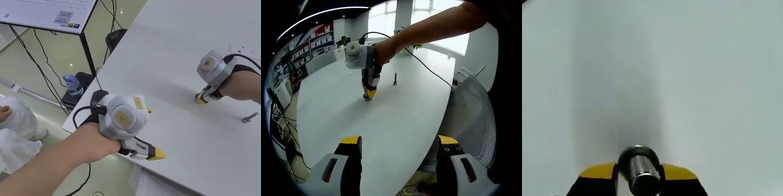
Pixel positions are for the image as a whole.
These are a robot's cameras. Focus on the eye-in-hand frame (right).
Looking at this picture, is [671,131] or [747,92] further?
[747,92]

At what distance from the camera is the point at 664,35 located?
16.9 centimetres

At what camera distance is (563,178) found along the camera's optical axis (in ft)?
0.39

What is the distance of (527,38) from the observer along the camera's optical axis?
14.2 centimetres

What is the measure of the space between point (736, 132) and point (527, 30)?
0.31 metres

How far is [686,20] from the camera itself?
0.592ft

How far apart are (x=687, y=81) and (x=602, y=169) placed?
121 millimetres

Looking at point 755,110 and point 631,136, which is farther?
point 755,110

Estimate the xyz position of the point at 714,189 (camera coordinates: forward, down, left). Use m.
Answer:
(0.143, 0.105, -0.076)

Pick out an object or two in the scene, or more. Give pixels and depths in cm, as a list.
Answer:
- bolt [643,175]: 7.4 cm

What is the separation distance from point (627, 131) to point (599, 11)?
0.15 meters

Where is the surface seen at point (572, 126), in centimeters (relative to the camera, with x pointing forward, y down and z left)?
(13.3, 2.8, 7.9)

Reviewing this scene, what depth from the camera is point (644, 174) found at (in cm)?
7.4

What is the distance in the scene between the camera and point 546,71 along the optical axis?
13.9cm

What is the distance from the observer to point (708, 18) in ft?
0.62

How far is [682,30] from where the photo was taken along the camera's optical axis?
175 mm

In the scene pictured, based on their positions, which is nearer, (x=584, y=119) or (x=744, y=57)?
(x=584, y=119)

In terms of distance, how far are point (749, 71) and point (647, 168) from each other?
0.19 metres
